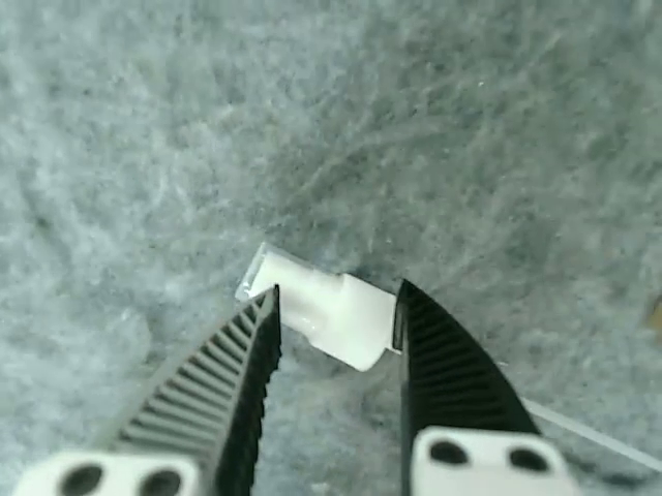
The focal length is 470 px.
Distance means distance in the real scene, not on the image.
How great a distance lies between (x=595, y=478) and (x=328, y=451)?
91mm

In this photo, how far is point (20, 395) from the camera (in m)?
0.153

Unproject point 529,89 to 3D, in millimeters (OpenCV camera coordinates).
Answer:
(47, -38, 111)

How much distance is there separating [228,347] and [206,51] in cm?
6.8

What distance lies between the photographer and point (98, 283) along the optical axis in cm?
13.6

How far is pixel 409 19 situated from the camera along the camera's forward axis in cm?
10.5

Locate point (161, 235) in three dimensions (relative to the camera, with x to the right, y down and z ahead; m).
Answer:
(-0.046, -0.004, 0.129)

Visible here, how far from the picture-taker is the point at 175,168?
0.395 feet

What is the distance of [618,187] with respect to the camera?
120 millimetres

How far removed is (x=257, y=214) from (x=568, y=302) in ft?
0.301

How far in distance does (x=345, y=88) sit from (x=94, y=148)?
65 mm

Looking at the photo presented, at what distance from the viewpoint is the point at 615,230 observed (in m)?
0.125

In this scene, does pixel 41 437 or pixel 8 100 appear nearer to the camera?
pixel 8 100

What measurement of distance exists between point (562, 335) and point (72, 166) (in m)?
0.144

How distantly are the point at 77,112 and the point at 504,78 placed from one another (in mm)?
103

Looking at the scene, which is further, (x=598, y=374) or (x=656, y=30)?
(x=598, y=374)

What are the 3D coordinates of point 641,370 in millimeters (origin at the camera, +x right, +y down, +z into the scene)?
(96, 37, 144)

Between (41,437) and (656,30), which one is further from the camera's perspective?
(41,437)

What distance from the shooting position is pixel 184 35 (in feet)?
0.351

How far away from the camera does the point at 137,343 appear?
0.472 ft

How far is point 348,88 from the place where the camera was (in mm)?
112
